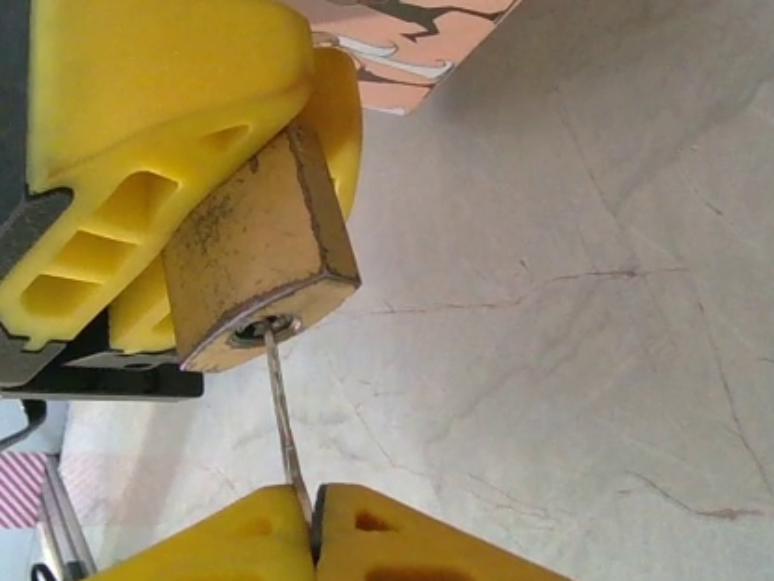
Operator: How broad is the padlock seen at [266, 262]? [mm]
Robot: 28
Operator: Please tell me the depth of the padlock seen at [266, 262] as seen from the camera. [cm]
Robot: 9.4
